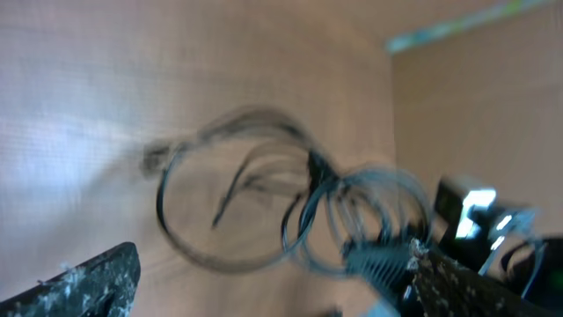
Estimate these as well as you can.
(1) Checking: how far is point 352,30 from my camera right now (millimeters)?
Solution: 804 mm
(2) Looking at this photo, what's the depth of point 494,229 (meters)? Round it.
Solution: 0.22 m
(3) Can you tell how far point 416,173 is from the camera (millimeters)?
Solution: 924 mm
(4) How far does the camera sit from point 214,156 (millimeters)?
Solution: 447 mm
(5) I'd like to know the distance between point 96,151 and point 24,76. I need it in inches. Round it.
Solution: 4 in
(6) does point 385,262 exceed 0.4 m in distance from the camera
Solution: no
